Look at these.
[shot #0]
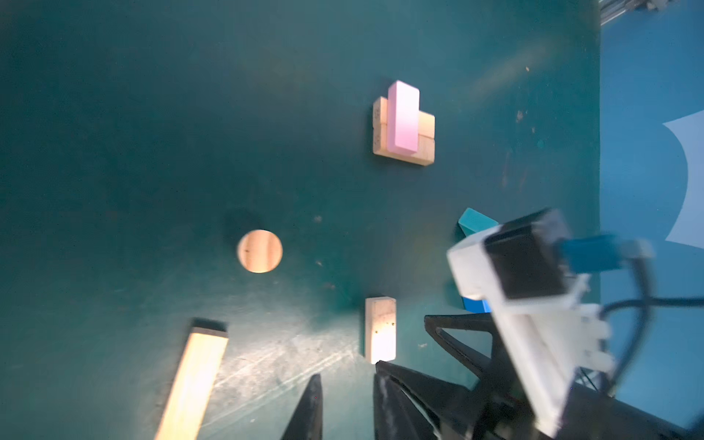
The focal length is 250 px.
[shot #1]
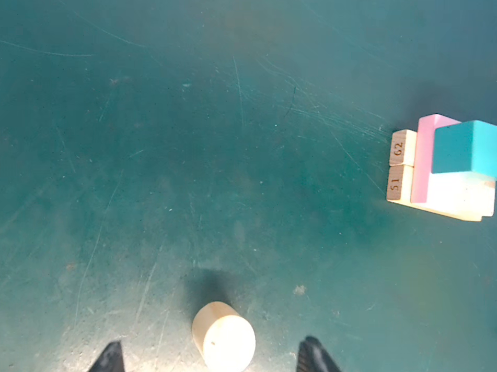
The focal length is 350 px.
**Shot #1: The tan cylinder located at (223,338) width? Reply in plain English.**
Probably around 3.1 cm.

